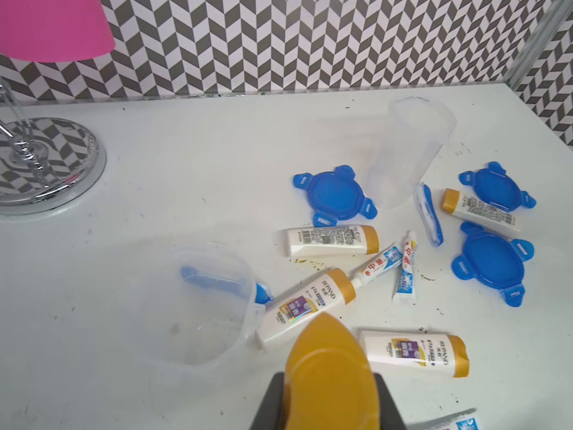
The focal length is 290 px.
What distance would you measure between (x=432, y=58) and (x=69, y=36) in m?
0.65

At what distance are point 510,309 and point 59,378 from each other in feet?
1.68

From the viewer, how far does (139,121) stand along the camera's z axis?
48.6cm

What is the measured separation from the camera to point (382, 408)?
0.237 feet

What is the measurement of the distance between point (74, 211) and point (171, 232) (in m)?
0.12

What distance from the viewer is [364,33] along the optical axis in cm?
54.9

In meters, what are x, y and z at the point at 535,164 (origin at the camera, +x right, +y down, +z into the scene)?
(0.489, -0.094, 0.523)

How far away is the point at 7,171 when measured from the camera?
393 millimetres

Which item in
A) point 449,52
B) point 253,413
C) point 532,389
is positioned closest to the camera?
point 253,413

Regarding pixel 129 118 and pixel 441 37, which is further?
pixel 441 37

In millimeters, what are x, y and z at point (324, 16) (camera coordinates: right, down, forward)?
(71, -329, 512)

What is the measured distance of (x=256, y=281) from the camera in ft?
1.15

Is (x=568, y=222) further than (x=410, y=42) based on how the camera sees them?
No

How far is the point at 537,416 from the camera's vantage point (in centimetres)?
28.7

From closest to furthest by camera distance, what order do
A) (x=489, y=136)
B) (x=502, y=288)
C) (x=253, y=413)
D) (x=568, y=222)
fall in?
(x=253, y=413)
(x=502, y=288)
(x=568, y=222)
(x=489, y=136)

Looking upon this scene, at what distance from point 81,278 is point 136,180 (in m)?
0.14

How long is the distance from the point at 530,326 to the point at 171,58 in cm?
65.2

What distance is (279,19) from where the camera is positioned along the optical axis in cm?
50.1

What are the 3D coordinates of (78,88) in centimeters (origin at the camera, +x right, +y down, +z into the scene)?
(-33.3, -19.1, 50.6)

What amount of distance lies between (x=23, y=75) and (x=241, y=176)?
1.173ft

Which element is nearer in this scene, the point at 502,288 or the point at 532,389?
the point at 532,389

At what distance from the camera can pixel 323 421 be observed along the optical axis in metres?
0.07

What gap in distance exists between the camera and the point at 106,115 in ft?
1.61
